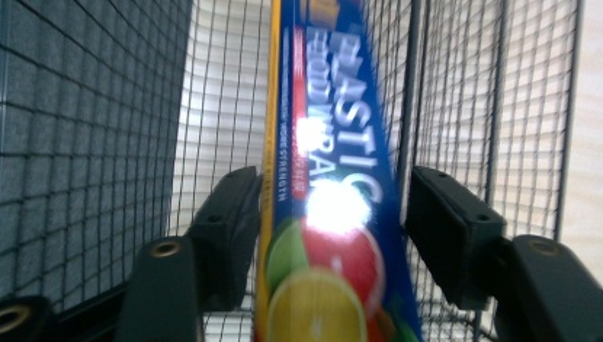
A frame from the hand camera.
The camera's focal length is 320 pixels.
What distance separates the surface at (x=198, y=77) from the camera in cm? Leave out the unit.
28.8
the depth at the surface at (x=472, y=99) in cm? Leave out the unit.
31.5
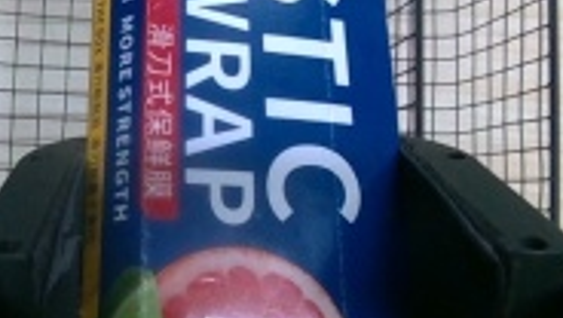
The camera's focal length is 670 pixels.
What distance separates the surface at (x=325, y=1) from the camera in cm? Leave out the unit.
10.6
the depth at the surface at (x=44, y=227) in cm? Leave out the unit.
7.5
